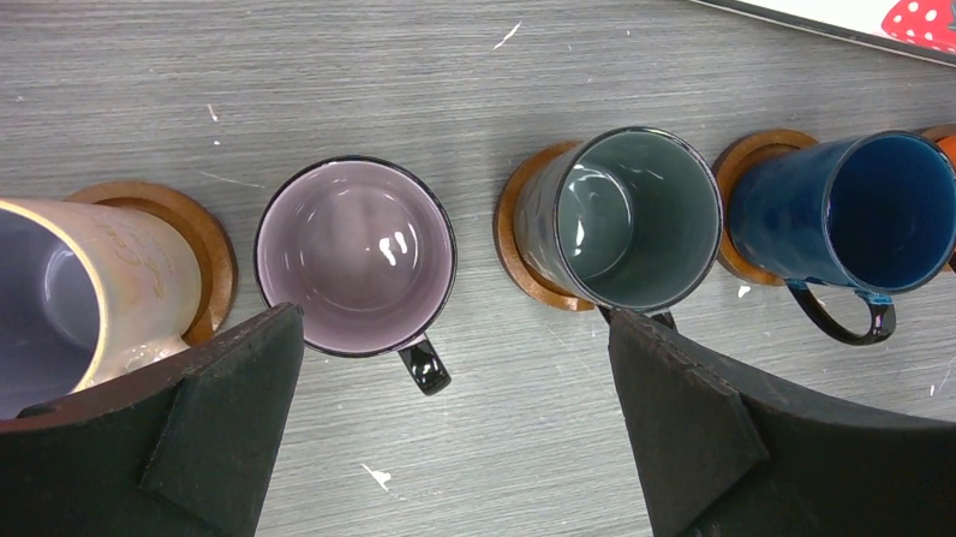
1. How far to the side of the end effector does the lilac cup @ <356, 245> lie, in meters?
left 0.061
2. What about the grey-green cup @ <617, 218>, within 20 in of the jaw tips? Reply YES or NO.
YES
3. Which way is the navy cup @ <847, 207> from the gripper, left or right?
right
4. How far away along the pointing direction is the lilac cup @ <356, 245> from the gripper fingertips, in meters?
0.120
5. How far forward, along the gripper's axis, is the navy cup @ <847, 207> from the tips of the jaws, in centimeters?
16.0
